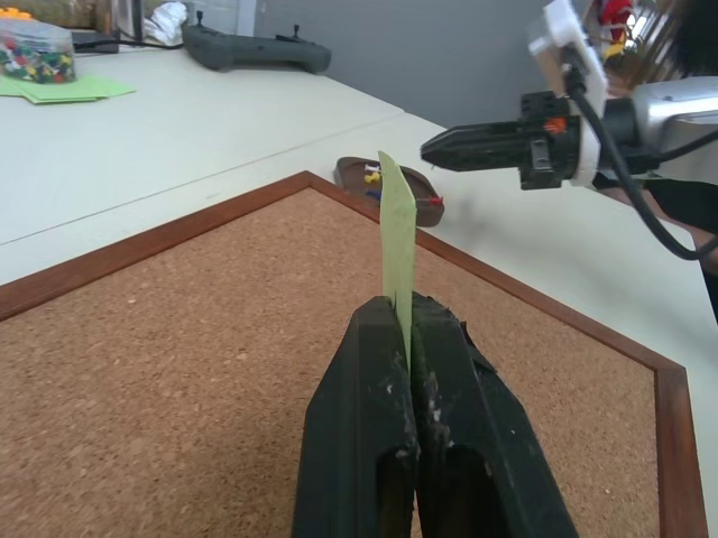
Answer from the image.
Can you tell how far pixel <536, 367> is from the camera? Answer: It's about 23.4 centimeters away.
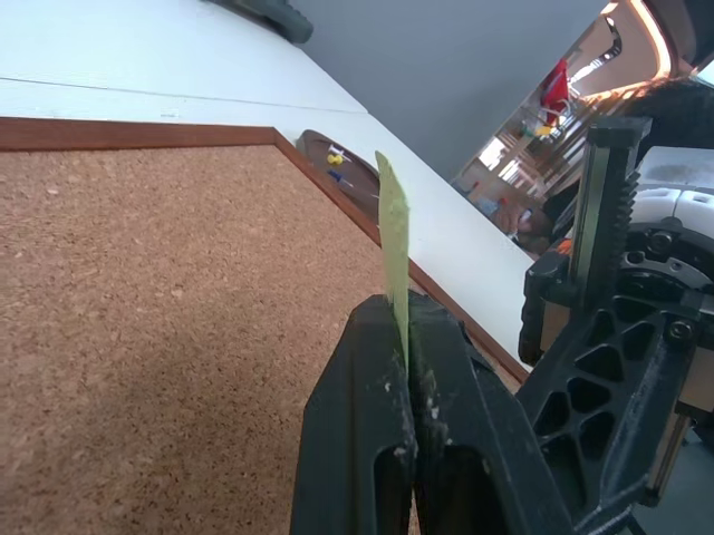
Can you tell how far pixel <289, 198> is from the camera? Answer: It's about 27.0 centimeters away.
